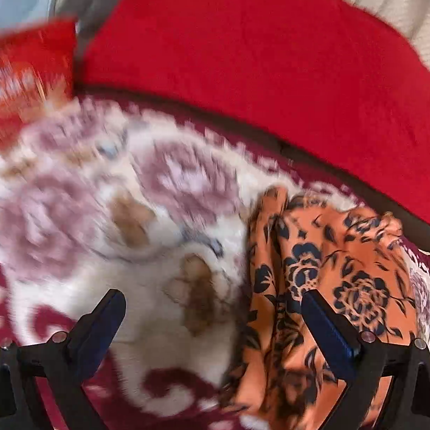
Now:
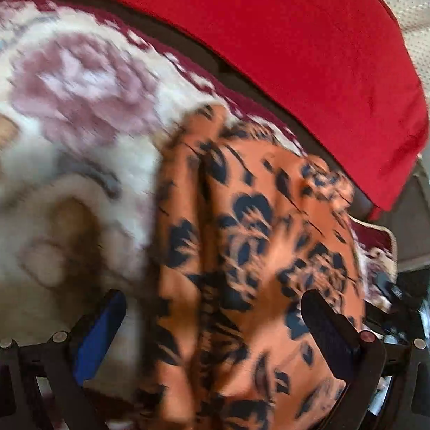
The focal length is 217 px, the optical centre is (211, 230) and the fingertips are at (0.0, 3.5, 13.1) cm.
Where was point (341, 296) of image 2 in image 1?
[383, 310]
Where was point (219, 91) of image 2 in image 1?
[284, 167]
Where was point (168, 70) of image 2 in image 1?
[240, 159]
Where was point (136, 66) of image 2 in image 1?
[217, 162]
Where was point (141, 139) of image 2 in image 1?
[232, 217]
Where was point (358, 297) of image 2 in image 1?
[404, 313]
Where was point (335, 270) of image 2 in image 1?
[376, 290]
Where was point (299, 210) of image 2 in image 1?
[343, 250]
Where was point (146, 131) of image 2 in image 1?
[235, 212]
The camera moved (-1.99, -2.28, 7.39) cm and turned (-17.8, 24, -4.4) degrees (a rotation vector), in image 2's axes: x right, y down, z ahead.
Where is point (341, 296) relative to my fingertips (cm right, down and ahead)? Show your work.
Same point in image 1: (383, 310)
Lens distortion: too large to triangulate
Depth: about 13.8 cm
Right of the camera: about 10.0 cm
Down from the camera: about 5.0 cm
From the fingertips = (right, down, depth) - fingertips = (10.0, 5.0, 13.8) - (0.0, 3.5, 13.1) = (10.0, 1.5, 0.7) cm
Is that point where the fingertips would close? no
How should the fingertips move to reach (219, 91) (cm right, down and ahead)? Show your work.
Same point in image 1: (284, 167)
Lens distortion: too large to triangulate
Depth: about 24.0 cm
Right of the camera: about 1.1 cm
Down from the camera: about -17.9 cm
From the fingertips = (right, down, depth) - fingertips = (1.1, -17.9, 24.0) - (0.0, 3.5, 13.1) = (1.1, -21.4, 10.9) cm
Is that point where the fingertips would close? no
